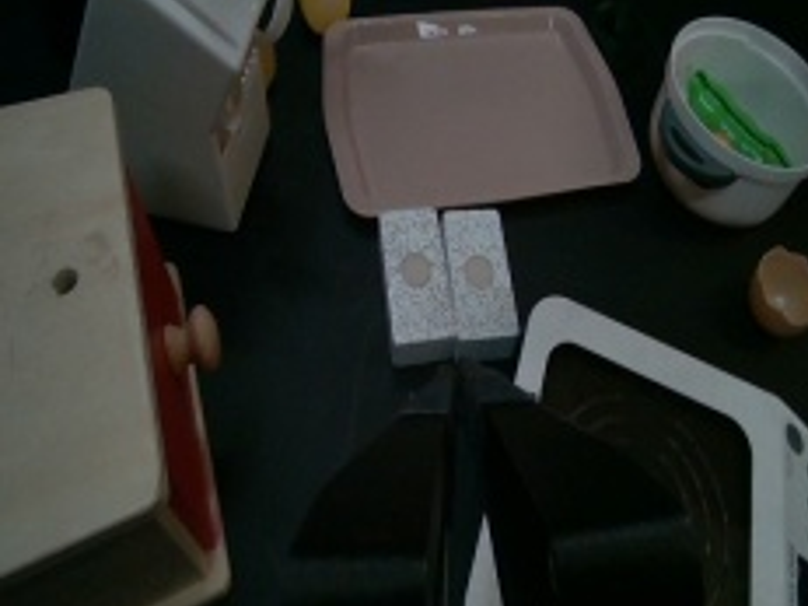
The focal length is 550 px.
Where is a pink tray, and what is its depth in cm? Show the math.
Location: (445, 110)
Opposite edges: (326, 121), (618, 91)
Apparent size = √((618 - 326)² + (121 - 91)²) = 294 px
Physical size ≈ 25.0 cm
Distance from the camera = focal length · physical size / apparent size = 550 · 25.0 / 294 = 46.8 cm
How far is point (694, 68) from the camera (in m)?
0.452
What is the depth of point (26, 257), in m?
0.214
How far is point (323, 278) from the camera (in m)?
0.369
